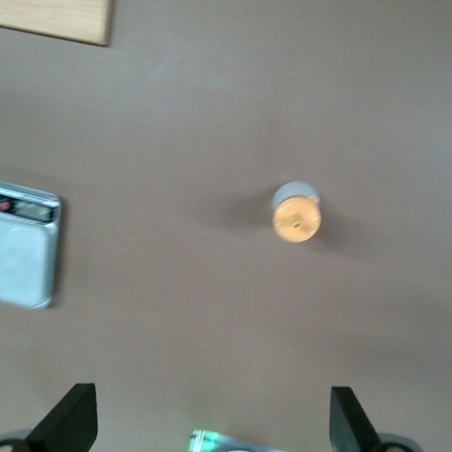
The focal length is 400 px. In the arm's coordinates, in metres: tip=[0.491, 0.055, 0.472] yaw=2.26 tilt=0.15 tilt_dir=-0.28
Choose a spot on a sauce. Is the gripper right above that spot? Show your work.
Sauce: pixel (298, 211)
Where the gripper would land: (269, 226)
Offset right in the image ~ 0.041 m
Offset up in the image ~ 0.042 m
Image right, in the arm's axes = (cos(yaw), sin(yaw)) = (cos(2.26), sin(2.26)) = (-0.636, 0.772)
Image up, in the arm's axes = (-sin(yaw), cos(yaw)) = (-0.772, -0.636)
Move = offset right * image right + offset up * image up = 0.041 * (-0.636, 0.772) + 0.042 * (-0.772, -0.636) = (-0.059, 0.005) m
Goal = tip + move = (0.491, 0.055) + (-0.059, 0.005) = (0.432, 0.060) m
Length of the move = sqrt((-0.059)**2 + 0.005**2) = 0.059 m
Lined up (within 0.02 m)? 0.059 >= 0.02, so no
